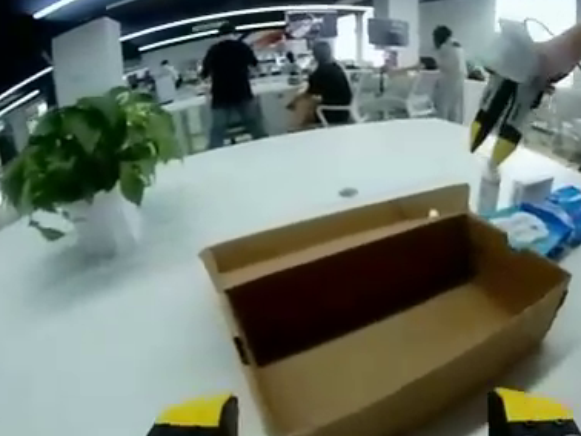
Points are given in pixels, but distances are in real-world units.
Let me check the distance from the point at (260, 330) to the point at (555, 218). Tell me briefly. Around 46.8 centimetres.
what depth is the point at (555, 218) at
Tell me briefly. Roughly 38.9 centimetres.
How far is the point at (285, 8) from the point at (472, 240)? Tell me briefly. Roughly 667.7 centimetres.
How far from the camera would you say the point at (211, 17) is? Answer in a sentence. It's about 535.1 centimetres away.
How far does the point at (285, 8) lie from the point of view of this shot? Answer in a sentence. It's about 551.5 centimetres away.
